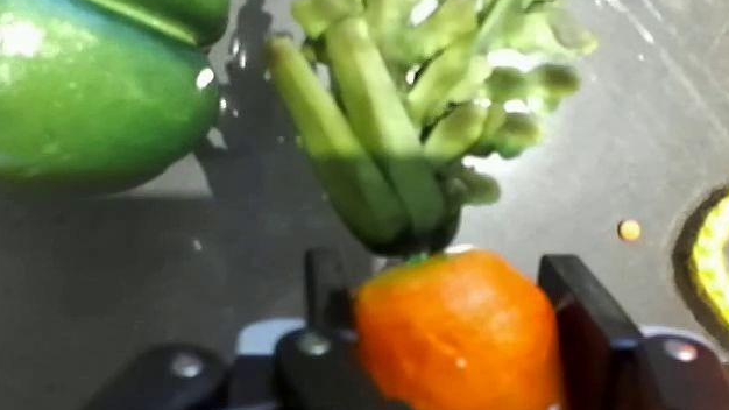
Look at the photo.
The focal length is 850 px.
The orange carrot @ [480, 395] vs the green pepper @ [30, 21]: is the first one nearer the camera? Return a boolean.
True
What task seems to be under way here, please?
Picking up or placing a carrot
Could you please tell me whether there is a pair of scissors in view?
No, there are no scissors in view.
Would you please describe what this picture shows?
A dark gripper is around an orange object with a leafy green top, above a wet grey surface with a shiny green pepper at the left and part of a yellow item at the right edge.
